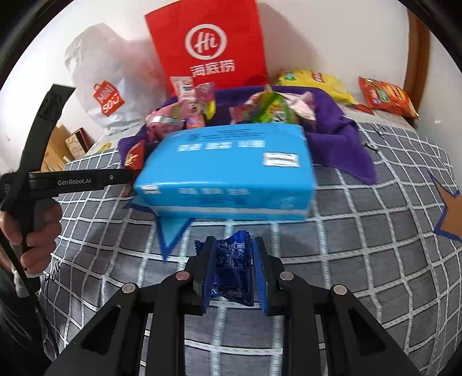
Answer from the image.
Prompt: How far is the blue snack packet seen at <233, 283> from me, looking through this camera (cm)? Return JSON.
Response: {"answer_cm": 10.1}

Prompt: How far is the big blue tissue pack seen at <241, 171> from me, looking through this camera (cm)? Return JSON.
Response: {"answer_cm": 13.2}

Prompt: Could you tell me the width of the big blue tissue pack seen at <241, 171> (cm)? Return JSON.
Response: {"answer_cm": 9.2}

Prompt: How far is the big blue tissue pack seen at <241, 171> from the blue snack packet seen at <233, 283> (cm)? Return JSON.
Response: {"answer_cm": 7.9}

